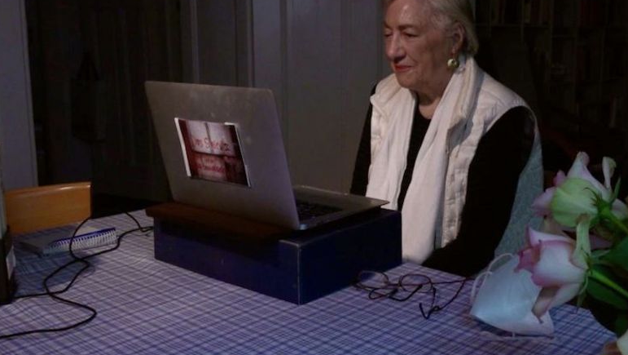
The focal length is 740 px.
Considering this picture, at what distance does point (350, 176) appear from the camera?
10.6ft

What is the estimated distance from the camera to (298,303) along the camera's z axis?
1138 mm

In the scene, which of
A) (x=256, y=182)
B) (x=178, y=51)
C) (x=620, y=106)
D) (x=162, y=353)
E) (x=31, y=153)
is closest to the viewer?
(x=162, y=353)

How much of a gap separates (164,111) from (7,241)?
1.10 feet

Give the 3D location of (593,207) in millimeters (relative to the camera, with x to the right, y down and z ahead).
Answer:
(219, 24, 573)

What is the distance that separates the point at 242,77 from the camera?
10.1 feet

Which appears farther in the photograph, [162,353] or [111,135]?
[111,135]

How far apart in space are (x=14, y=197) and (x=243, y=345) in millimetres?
853

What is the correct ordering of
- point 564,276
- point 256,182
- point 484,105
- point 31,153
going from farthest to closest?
1. point 31,153
2. point 484,105
3. point 256,182
4. point 564,276

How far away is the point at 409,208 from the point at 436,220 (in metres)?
0.07

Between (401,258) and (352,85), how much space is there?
1870 mm

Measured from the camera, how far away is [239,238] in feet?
3.88

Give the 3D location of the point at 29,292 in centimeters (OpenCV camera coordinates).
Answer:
(-46, 19, 121)

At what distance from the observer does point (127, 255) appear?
1.40 metres

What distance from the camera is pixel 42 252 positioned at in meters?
1.41

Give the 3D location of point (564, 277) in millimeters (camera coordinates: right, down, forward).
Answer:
(185, 74, 540)

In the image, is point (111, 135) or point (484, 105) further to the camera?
point (111, 135)

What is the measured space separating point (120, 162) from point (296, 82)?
1.92 m

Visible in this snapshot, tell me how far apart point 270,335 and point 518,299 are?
13.5 inches

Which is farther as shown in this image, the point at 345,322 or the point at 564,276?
the point at 345,322

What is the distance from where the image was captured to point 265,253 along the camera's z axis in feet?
3.83

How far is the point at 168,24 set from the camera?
4058 millimetres

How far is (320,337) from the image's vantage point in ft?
3.32
